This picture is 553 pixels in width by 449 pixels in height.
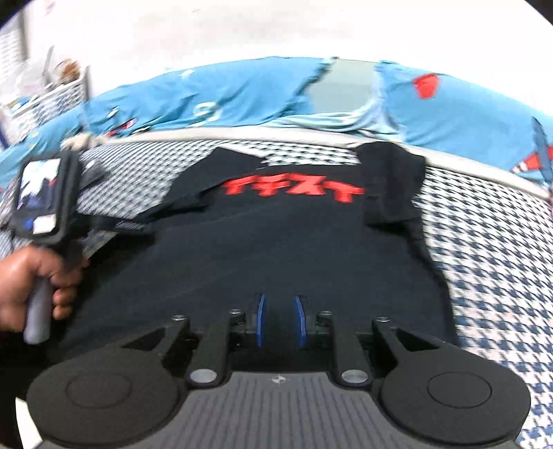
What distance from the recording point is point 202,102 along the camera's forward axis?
1.767 ft

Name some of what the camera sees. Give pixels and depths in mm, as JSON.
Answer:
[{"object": "black T-shirt", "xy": [276, 241], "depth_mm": 265}]

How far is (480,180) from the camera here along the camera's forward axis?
349mm

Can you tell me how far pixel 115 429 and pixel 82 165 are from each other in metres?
0.246

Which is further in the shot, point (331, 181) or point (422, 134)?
point (422, 134)

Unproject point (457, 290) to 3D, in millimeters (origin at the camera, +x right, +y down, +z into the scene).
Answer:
(181, 51, 212)

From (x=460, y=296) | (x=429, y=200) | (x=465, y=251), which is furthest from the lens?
(x=429, y=200)

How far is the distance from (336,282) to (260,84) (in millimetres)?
452

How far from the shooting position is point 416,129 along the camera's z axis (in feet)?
1.317

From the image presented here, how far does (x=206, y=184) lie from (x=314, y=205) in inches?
6.14

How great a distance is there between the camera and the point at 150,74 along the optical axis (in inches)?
24.66

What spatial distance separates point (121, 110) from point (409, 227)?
0.850 meters

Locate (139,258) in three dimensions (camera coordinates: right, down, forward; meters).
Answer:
(-0.158, 0.021, 0.262)

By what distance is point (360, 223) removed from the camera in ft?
0.895

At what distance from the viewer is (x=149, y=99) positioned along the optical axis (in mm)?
584

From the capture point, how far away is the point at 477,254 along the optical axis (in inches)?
9.45

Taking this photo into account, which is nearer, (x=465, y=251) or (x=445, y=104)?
(x=465, y=251)

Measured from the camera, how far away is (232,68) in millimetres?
485
